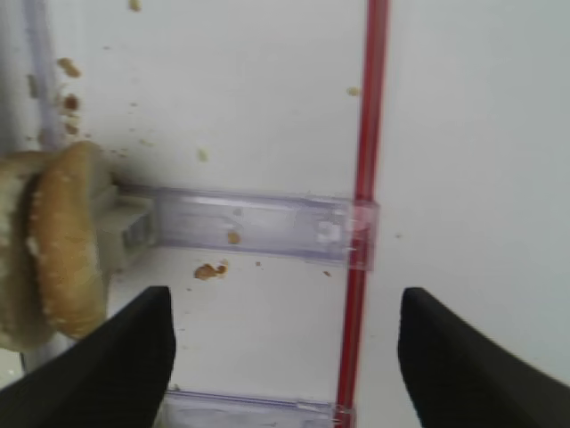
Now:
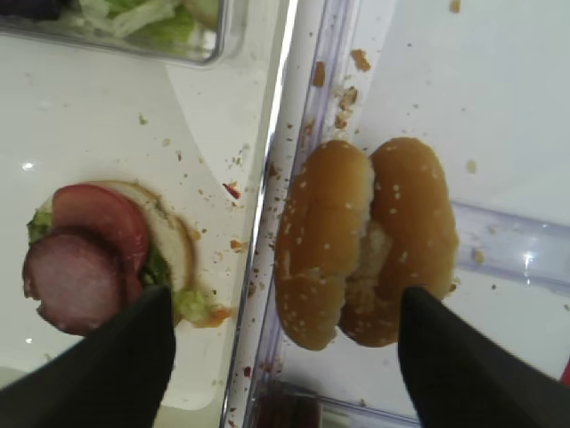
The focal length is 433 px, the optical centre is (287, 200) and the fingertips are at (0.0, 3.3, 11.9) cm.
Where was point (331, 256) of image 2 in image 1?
out of view
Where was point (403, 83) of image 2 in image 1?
[115, 84]
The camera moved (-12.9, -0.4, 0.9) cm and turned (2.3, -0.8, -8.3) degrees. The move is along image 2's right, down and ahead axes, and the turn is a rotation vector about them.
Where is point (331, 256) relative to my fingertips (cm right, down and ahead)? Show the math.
Same point in image 1: out of view, so can't triangulate
Depth ≈ 14.4 cm
Right of the camera = (x - centre x) · depth / focal length = (331 - 287) · 14.4 / 433 = 1.5 cm
Down from the camera = (y - centre y) · depth / focal length = (256 - 200) · 14.4 / 433 = 1.9 cm
Offset = (right, down, depth) - fingertips = (1.5, 1.9, 14.4) - (0.0, 3.3, 11.9) = (1.5, -1.4, 2.5) cm
Between the fingers? no
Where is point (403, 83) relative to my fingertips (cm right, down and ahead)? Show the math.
Same point in image 1: (115, 84)
Lens distortion: small
Corrected for the turn = (115, 84) rotated by (-2.3, 0.8, 8.3) degrees = (141, 80)
Disparity in x = 141 - 403 = -262 px
Pixels from centre = 141 - 287 = -146 px
Depth = (focal length · move right - pixels from centre · move ahead) / disparity = (433 · (-12.9) - (-146) · 0.9) / (-262) = (-5585.7 - (-131.4)) / (-262) = -5454.3 / (-262) = 20.8 cm
Right of the camera = (x - centre x) · depth / focal length = (403 - 287) · 20.8 / 433 = 5.6 cm
Down from the camera = (y - centre y) · depth / focal length = (83 - 200) · 20.8 / 433 = -5.6 cm
Offset = (right, down, depth) - fingertips = (5.6, -5.6, 20.8) - (0.0, 3.3, 11.9) = (5.6, -8.9, 8.9) cm
Between the fingers? no
